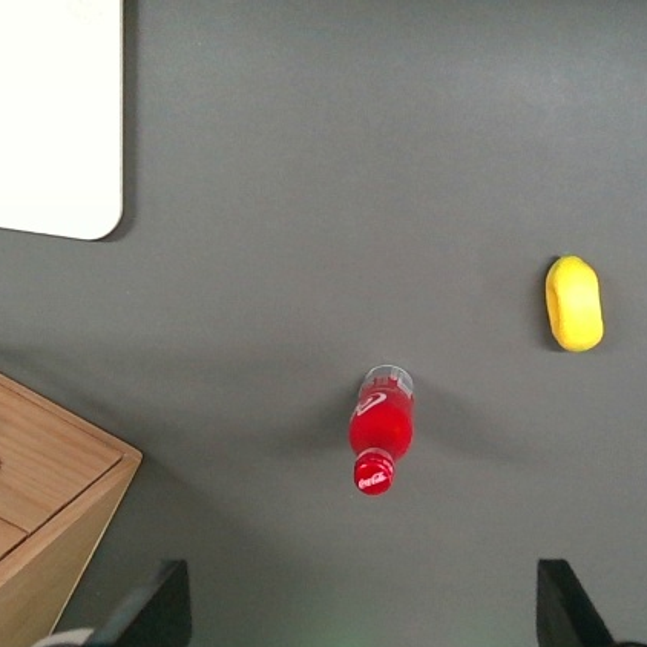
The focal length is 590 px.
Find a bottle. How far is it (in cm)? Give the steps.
Pixel: (380, 425)
Endpoints: (350, 430), (413, 430)
Apparent size = 413 - 350 = 63 px
Actual size ≈ 5.1 cm
Depth = focal length × actual size / apparent size = 590 × 5.1 / 63 = 47.8 cm
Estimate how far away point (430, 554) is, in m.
0.635
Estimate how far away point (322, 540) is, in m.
0.635
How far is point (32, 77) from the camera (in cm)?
50.7
